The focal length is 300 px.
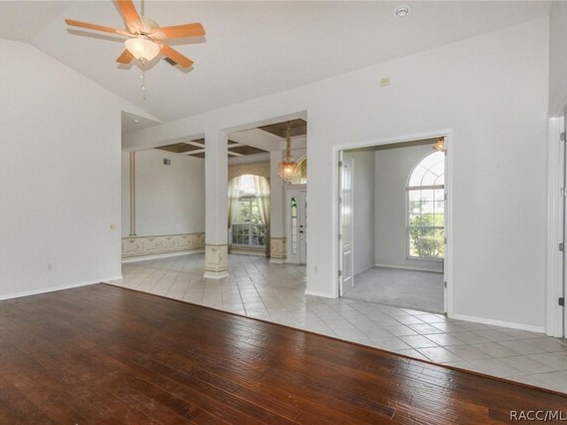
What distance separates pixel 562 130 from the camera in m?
3.29

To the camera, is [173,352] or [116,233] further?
[116,233]

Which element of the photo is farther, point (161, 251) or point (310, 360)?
point (161, 251)

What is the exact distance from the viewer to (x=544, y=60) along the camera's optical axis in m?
3.40

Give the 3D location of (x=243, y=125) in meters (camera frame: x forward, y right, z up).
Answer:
(5.63, -0.77, 1.64)

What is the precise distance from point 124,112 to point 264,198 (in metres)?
4.66

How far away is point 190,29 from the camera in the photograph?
9.21 ft

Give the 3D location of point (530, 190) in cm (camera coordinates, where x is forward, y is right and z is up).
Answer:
(347, 271, 25)

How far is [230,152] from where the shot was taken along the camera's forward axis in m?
9.22

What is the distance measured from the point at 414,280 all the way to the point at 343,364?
3911mm

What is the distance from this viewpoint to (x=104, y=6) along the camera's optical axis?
150 inches

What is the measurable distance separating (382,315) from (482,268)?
129 centimetres

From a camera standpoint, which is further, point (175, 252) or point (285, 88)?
point (175, 252)

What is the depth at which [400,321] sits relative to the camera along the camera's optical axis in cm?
370

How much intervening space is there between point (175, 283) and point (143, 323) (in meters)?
2.06

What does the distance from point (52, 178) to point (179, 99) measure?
262 centimetres

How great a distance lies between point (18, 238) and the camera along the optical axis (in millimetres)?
4639

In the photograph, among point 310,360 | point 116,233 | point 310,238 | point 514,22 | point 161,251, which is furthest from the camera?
point 161,251

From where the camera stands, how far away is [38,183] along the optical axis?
487 cm

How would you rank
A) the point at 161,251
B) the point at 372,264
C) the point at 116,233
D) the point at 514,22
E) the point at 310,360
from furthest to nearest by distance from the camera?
the point at 161,251 > the point at 372,264 > the point at 116,233 > the point at 514,22 > the point at 310,360

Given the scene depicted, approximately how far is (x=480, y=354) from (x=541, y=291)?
1.23 metres

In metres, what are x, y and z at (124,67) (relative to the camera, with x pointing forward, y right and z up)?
(4.96, -2.69, 2.44)

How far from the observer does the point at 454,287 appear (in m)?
3.84
